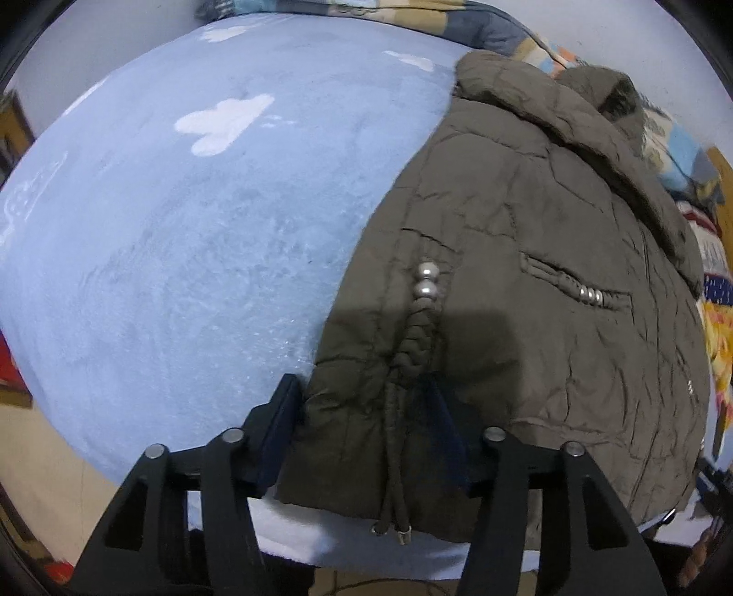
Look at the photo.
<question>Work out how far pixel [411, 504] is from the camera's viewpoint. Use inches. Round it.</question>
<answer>4 inches</answer>
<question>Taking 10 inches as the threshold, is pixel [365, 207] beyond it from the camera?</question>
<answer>no</answer>
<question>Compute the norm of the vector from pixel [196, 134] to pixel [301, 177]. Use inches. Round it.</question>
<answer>5 inches</answer>
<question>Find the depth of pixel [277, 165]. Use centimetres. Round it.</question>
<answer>17 centimetres</answer>
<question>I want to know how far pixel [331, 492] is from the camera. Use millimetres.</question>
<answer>92 millimetres</answer>
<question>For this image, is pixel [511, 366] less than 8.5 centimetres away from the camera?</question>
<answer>no</answer>
